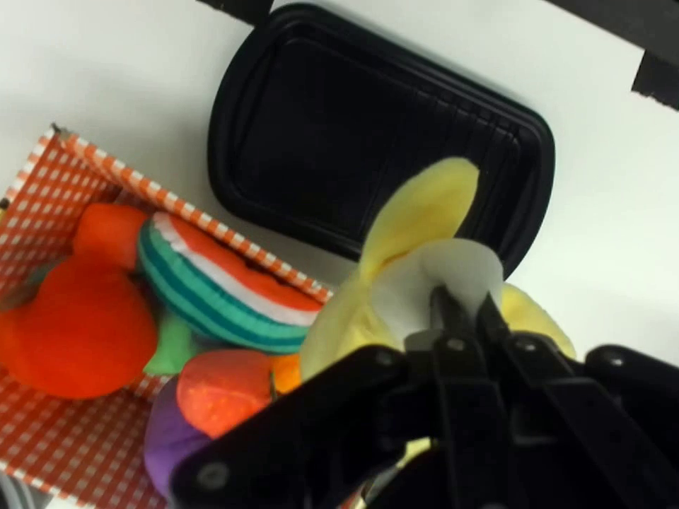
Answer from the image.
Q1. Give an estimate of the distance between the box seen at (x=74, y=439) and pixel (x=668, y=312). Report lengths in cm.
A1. 48.3

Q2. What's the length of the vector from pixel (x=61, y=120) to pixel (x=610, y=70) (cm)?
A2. 42.5

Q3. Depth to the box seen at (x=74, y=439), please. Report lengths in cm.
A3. 33.6

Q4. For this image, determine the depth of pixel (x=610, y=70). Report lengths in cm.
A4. 41.9

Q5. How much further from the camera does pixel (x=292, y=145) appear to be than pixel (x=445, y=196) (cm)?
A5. 20.5

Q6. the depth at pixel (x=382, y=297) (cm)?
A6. 17.4

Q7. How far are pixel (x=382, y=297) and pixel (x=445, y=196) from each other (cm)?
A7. 4.5

